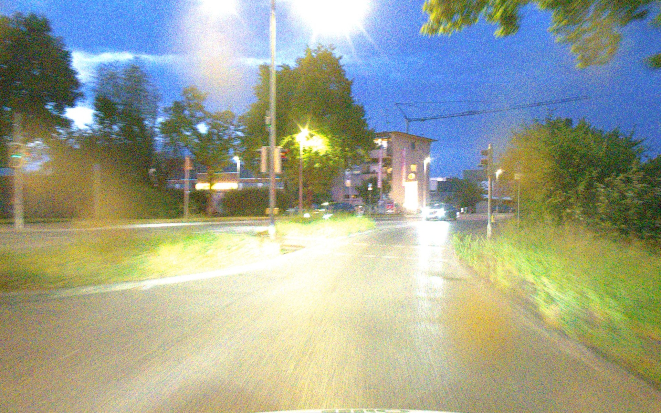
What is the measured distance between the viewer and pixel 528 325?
7136 mm

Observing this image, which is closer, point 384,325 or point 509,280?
point 384,325

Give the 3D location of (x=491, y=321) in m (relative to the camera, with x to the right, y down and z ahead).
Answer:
(2.05, 1.48, 7.29)

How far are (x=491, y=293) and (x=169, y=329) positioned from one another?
5707 millimetres

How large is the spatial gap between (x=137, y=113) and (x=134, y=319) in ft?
109

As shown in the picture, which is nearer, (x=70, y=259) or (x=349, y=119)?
(x=70, y=259)

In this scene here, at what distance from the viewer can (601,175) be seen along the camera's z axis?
685 inches

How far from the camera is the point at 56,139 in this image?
35851 millimetres

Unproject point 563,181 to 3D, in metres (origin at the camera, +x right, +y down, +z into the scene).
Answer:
(7.00, -0.62, 17.09)

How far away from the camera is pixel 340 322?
6927mm

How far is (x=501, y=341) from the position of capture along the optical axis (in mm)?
6224

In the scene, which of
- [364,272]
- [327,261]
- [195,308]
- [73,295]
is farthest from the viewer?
[327,261]

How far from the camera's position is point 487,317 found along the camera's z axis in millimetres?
7548

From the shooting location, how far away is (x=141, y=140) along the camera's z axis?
123ft

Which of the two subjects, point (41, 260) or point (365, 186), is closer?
point (41, 260)

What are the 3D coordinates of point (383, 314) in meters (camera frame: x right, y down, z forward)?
(0.64, 1.44, 7.50)

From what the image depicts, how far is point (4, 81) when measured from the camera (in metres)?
29.7

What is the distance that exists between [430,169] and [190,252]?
70.8 metres

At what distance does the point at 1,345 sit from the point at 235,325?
2349mm

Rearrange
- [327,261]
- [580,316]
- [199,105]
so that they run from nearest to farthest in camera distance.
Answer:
[580,316] < [327,261] < [199,105]

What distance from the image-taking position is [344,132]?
40.3m

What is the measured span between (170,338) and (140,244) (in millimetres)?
6384

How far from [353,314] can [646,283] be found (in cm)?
352
